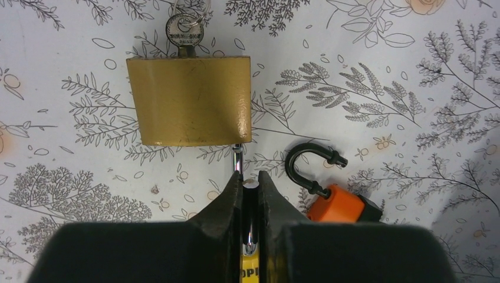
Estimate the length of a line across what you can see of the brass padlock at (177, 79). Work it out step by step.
True size ≈ 6.4 cm
Opposite edges: (130, 81), (250, 78)
Apparent size = √((250 − 130)² + (81 − 78)²) = 120 px
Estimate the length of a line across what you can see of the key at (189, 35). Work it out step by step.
True size ≈ 1.9 cm
Opposite edges: (167, 35), (203, 35)
Apparent size = 203 − 167 = 36 px
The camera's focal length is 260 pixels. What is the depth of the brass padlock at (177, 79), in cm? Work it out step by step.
Depth = focal length × true size ÷ apparent size = 260 × 6.4 ÷ 120 = 13.9 cm
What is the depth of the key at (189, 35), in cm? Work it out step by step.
Depth = focal length × true size ÷ apparent size = 260 × 1.9 ÷ 36 = 13.7 cm
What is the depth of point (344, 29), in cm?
15.3
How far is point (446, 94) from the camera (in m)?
0.18
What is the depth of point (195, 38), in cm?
14.0
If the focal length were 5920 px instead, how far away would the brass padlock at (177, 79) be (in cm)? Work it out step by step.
Depth = focal length × true size ÷ apparent size = 5920 × 6.4 ÷ 120 = 315.7 cm
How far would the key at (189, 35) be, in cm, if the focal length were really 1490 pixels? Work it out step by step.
Depth = focal length × true size ÷ apparent size = 1490 × 1.9 ÷ 36 = 78.6 cm
